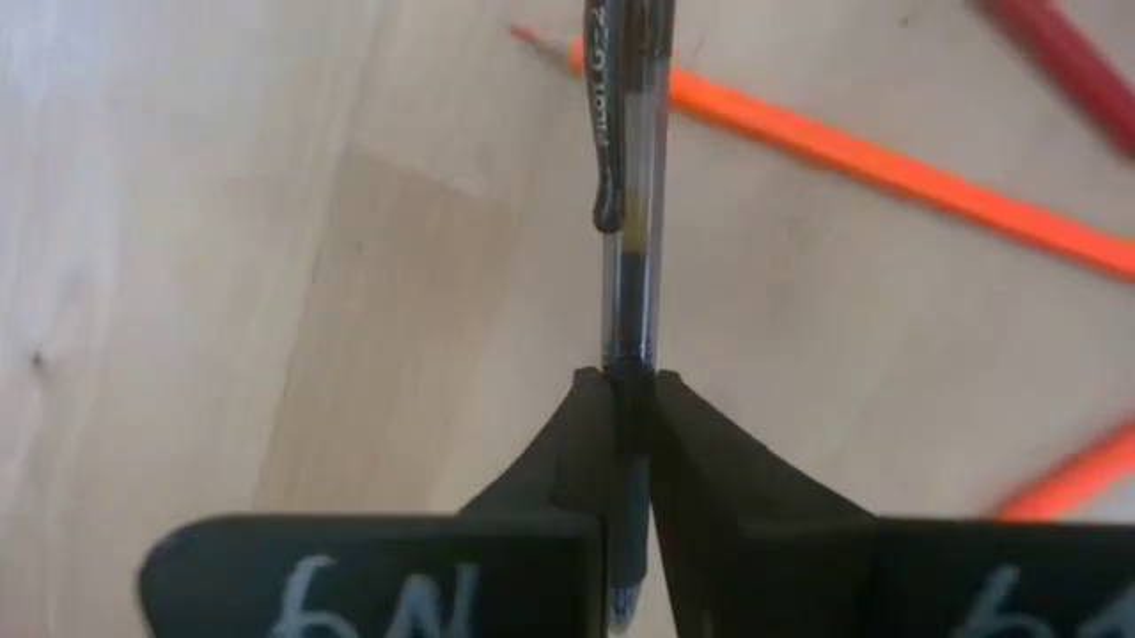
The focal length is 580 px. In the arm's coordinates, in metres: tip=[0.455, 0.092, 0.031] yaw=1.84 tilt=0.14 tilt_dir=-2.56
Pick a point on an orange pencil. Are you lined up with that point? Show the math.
Orange pencil: at (719, 105)
Where the gripper would land: (617, 358)
Offset right in the image ≈ 0.021 m
Offset up in the image ≈ 0.060 m
Image right, in the arm's axes = (cos(yaw), sin(yaw)) = (cos(1.84), sin(1.84)) = (-0.266, 0.964)
Image up, in the arm's axes = (-sin(yaw), cos(yaw)) = (-0.964, -0.266)
Move = offset right × image right + offset up × image up = 0.021 × (-0.266, 0.964) + 0.060 × (-0.964, -0.266) = (-0.063, 0.004) m
Goal = tip + move = (0.455, 0.092) + (-0.063, 0.004) = (0.392, 0.096) m
Length of the move = √((-0.063)² + 0.004²) = 0.063 m
Lined up (within 0.02 m)? 0.063 ≥ 0.02, so no
